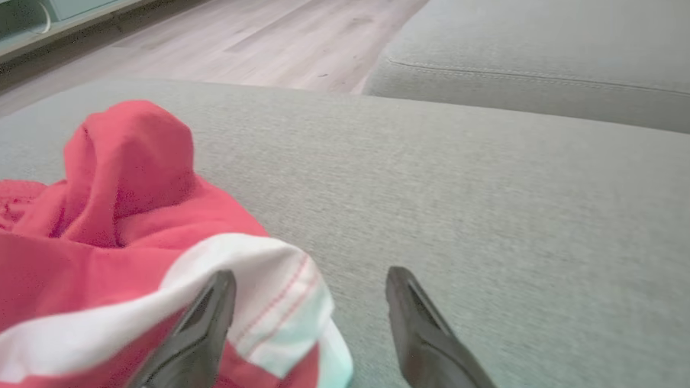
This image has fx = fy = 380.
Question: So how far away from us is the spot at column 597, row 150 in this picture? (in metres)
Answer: ~0.249 metres.

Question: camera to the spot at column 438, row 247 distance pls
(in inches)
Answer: ~6.9 inches.

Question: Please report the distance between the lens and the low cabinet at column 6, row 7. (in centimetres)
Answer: ~161.5 centimetres.

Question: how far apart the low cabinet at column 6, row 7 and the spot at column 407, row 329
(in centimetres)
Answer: ~233.4 centimetres.

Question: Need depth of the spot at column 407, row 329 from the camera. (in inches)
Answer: ~3.3 inches.

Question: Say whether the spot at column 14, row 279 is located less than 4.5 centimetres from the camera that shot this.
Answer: No.

